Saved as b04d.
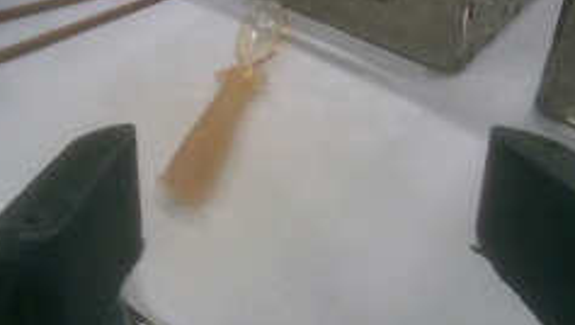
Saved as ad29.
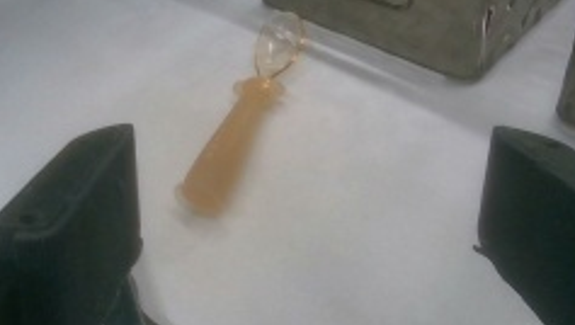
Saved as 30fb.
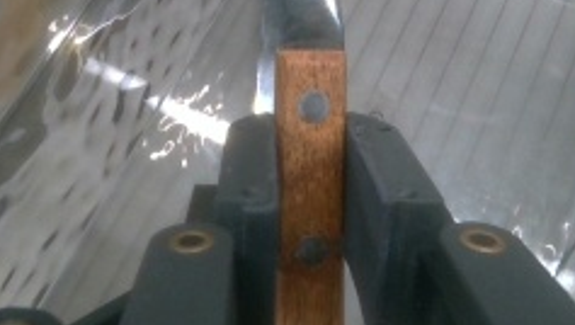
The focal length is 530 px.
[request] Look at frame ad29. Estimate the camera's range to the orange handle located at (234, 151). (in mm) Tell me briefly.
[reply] Roughly 234 millimetres from the viewpoint.
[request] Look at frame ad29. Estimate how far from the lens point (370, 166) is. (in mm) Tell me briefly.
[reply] Point (370, 166) sits about 229 millimetres away.
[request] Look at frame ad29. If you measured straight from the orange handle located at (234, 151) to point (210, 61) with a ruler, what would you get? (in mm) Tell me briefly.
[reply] Approximately 86 millimetres.
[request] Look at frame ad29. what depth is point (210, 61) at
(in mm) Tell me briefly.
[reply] It's roughly 298 millimetres from the lens.
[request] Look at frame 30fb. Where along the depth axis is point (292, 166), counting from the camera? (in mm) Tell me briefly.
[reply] Looks like 84 millimetres.
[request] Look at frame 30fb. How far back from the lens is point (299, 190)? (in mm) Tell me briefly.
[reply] Estimated at 85 millimetres.
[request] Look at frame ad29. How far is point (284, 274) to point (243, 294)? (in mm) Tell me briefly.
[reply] Looks like 17 millimetres.
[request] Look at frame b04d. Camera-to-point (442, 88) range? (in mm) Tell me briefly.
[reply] I'd say 251 millimetres.
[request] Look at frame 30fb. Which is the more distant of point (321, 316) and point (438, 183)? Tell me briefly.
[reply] Point (438, 183) lies farther out.
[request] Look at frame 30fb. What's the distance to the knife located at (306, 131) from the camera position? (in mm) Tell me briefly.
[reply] The camera is 83 millimetres from the knife located at (306, 131).
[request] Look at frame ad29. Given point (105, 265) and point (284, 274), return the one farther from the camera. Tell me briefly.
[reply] Point (284, 274), I'd say.
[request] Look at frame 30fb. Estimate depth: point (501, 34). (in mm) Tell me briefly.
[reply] About 204 millimetres.
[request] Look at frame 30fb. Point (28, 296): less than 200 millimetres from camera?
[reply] Yes
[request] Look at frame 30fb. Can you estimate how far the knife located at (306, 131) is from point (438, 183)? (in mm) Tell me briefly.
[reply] My estimate is 119 millimetres.
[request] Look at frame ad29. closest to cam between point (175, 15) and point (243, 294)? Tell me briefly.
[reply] Point (243, 294) is nearer.
